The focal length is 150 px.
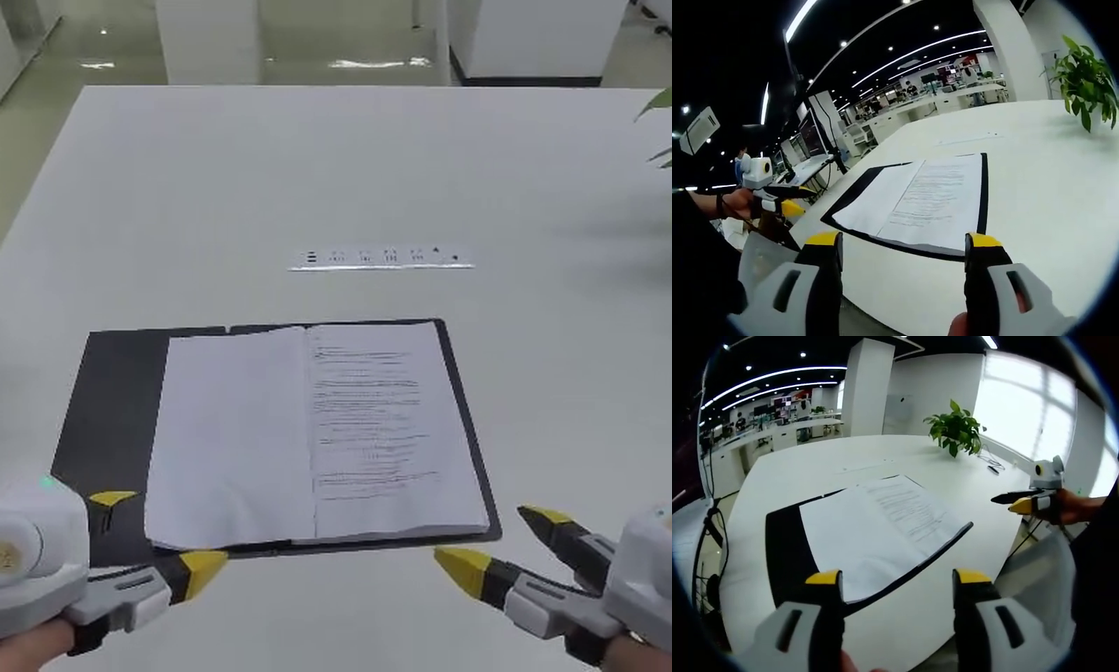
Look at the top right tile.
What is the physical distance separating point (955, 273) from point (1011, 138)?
448mm

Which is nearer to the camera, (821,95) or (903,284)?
(903,284)

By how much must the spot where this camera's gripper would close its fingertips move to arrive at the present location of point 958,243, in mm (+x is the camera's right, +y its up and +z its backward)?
(82, -48, -68)

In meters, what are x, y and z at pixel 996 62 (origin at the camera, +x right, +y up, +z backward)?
(4.405, 5.044, -4.305)

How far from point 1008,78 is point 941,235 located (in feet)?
9.743

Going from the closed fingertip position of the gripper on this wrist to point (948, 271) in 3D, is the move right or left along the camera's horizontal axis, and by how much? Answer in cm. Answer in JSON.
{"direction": "right", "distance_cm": 6.5}

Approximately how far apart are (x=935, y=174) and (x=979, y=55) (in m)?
7.837

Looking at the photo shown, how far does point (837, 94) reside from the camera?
15.752 ft

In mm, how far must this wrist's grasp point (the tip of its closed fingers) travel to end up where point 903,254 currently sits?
134

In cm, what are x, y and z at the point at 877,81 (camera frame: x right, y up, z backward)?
(-98.9, 368.4, -522.1)

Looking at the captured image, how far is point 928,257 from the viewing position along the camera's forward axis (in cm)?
20.6

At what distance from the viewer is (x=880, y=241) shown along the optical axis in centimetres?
27.5

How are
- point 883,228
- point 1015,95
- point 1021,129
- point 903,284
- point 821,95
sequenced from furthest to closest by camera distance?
1. point 821,95
2. point 1015,95
3. point 1021,129
4. point 883,228
5. point 903,284

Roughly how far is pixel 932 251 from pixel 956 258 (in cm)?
4.2

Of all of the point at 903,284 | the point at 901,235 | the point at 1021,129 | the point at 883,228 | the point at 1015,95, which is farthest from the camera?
the point at 1015,95

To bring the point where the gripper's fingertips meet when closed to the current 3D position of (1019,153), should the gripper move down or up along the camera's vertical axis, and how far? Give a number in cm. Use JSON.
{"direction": "up", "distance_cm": 11.3}

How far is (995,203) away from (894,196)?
0.245 m

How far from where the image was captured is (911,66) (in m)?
5.204

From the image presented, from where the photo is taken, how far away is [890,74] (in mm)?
5204

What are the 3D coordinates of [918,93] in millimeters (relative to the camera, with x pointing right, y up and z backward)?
(661, 2995, -5113)

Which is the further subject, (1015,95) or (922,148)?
(1015,95)

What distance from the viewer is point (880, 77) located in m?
5.157

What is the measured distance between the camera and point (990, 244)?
104 millimetres

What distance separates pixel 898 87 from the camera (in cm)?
541.9

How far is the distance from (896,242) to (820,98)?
5.314 m

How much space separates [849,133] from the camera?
3423 mm

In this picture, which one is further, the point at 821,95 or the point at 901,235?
the point at 821,95
